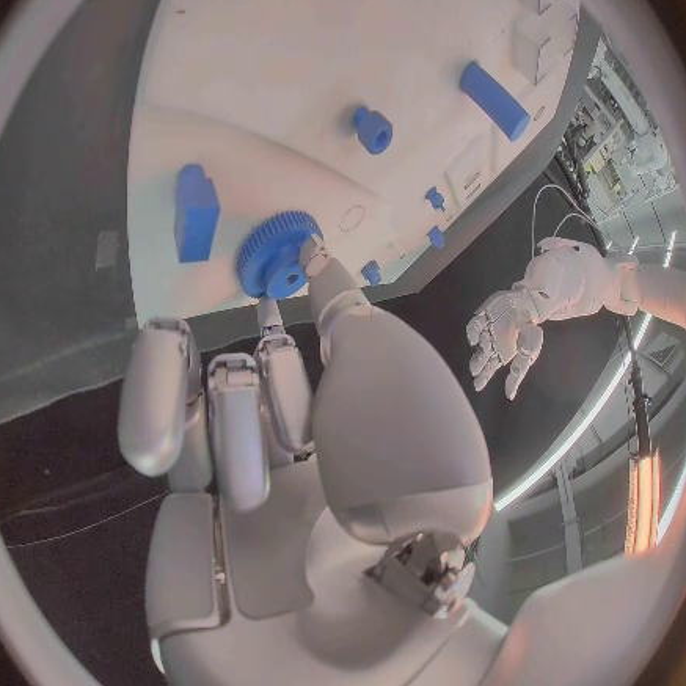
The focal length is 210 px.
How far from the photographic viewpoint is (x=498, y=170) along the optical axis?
22.8 centimetres

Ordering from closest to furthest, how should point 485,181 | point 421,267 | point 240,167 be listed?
point 240,167
point 485,181
point 421,267

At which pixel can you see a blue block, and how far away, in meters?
(197, 211), 0.052 meters

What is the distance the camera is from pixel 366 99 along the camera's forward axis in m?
0.071

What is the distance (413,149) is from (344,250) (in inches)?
3.81

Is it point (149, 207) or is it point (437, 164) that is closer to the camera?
point (149, 207)

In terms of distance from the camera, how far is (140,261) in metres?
0.070

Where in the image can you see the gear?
(278, 255)

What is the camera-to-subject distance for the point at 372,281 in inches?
10.05

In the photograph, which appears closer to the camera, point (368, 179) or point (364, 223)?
point (368, 179)

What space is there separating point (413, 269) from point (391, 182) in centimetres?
30.8

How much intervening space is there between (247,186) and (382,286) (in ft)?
1.109

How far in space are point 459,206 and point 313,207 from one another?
252mm

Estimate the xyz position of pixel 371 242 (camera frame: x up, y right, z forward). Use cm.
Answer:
(8.5, 3.0, 21.4)

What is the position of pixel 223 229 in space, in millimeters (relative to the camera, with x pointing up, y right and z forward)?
(48, -63, 96)

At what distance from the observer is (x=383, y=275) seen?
340mm

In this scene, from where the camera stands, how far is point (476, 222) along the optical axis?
420 millimetres

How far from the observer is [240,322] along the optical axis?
198 mm

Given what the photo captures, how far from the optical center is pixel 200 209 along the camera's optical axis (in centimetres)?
5.2
